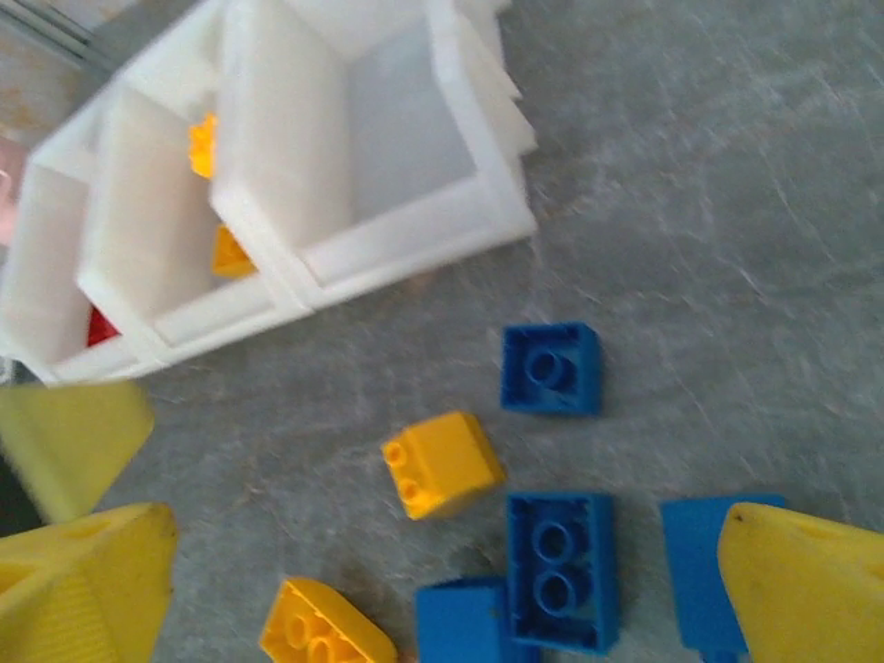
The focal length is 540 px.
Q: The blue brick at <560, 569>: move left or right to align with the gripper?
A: left
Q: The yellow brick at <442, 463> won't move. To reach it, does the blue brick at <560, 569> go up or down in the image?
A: up
